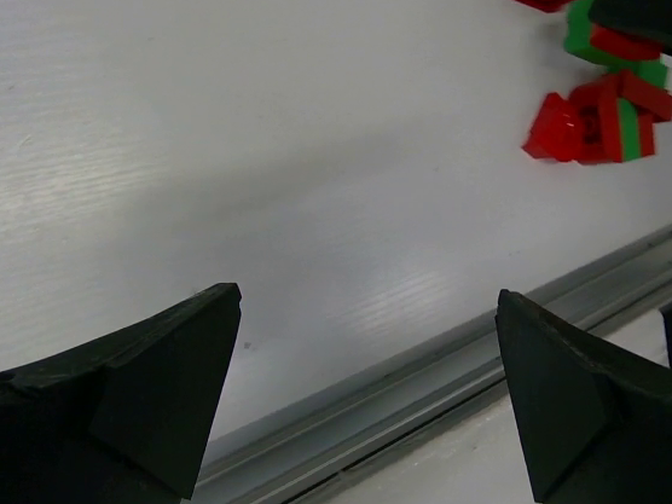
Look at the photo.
For avoiding the tiny green brick at [627, 114], which lateral direction is correct for the gripper?
Answer:
left
If we drive the gripper forward 100 mm, do the fingertips go past the point where they'd be even with the tiny green brick at [627, 114]?
Answer:
no
